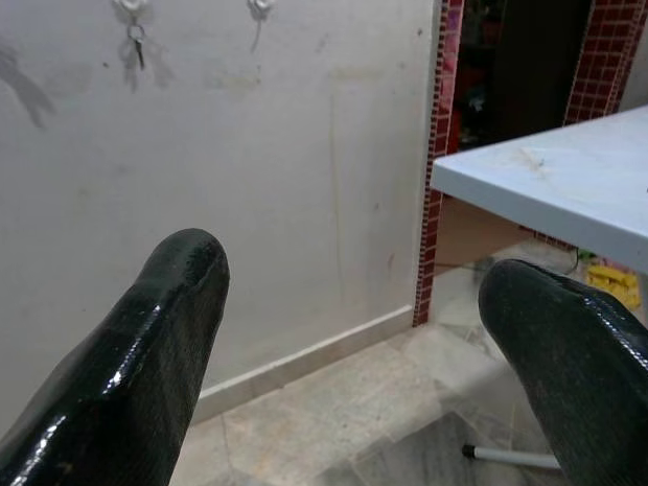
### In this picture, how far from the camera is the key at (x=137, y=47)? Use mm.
~737 mm

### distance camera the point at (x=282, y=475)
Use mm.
~952 mm

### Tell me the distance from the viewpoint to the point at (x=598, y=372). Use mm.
~67 mm

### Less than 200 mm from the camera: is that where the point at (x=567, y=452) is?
Yep

